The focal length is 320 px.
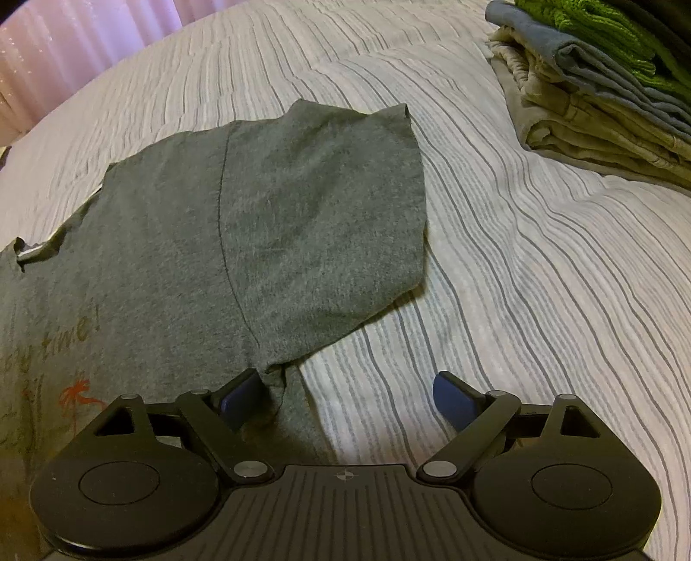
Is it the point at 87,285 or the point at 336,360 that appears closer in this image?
the point at 336,360

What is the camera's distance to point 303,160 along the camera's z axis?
7.94 inches

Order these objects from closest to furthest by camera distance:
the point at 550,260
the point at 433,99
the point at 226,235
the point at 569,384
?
1. the point at 569,384
2. the point at 550,260
3. the point at 226,235
4. the point at 433,99

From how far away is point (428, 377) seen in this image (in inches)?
5.30

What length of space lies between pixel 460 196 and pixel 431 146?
50 millimetres

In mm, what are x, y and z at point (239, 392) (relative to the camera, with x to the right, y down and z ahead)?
(-36, 32, 112)

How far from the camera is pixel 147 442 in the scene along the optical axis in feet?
0.202

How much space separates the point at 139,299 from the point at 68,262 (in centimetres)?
13.1

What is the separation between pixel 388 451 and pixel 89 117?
719mm

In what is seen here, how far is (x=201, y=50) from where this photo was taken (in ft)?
1.307

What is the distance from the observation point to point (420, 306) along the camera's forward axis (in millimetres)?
150

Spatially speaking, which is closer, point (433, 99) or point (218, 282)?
point (218, 282)

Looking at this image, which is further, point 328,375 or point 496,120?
point 496,120

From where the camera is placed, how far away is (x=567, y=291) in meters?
0.136

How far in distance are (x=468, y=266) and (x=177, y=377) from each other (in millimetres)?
158

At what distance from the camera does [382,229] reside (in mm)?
170

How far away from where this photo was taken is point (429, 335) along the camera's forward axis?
0.143 meters

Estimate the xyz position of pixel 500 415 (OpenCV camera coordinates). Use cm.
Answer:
(4.5, 3.1, 7.8)

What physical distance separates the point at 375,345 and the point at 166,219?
167 mm

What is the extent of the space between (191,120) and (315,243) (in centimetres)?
23.4

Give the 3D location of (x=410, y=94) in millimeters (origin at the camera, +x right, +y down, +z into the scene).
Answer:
(62, -178, 227)

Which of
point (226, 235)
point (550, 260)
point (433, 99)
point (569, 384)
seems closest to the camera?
point (569, 384)

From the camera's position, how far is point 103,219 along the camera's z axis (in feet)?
0.734
